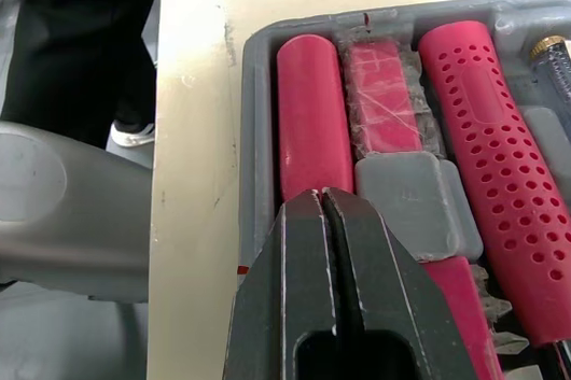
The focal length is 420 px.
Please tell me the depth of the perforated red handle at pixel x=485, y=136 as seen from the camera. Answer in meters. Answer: The estimated depth of the perforated red handle at pixel x=485, y=136 from the camera is 0.114m.
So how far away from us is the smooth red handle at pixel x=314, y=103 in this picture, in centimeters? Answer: Seen from the camera, the smooth red handle at pixel x=314, y=103 lies at a depth of 12.4cm.
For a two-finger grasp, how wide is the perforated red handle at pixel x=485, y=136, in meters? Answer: The estimated width of the perforated red handle at pixel x=485, y=136 is 0.021m.
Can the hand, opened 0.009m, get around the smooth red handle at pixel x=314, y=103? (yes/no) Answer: No
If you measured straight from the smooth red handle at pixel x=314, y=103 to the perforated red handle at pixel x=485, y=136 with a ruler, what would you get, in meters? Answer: The distance of the smooth red handle at pixel x=314, y=103 from the perforated red handle at pixel x=485, y=136 is about 0.048m.
